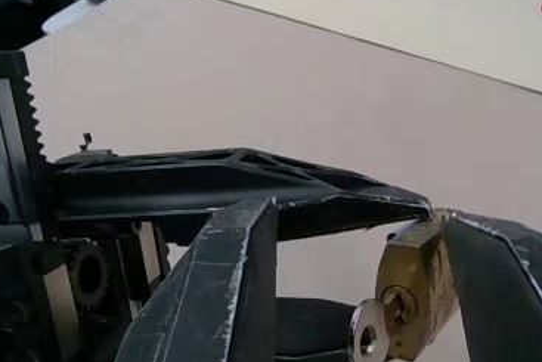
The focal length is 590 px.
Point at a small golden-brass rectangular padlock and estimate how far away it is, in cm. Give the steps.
Pixel: (418, 287)
Edges: (406, 226), (423, 349)
Apparent size = sqrt((423 - 406)**2 + (349 - 226)**2) = 124 px
Actual size ~ 2.7 cm
Depth = focal length * actual size / apparent size = 590 * 2.7 / 124 = 12.8 cm
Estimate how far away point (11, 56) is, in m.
0.117
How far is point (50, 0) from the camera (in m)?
1.179
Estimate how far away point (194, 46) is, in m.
0.461
